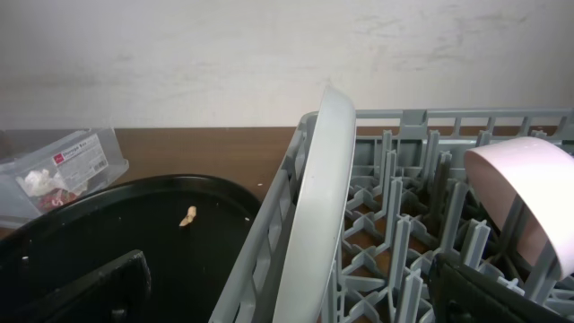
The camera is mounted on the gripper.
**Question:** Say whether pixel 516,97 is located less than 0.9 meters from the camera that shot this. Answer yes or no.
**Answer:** yes

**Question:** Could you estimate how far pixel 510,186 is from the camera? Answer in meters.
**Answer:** 0.200 meters

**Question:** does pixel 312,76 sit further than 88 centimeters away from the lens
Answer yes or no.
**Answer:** no

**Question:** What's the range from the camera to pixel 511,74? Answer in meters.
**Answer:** 0.507 meters

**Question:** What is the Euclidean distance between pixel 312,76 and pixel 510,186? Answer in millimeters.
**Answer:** 438 millimeters

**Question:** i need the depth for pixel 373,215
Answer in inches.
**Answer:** 13.3 inches

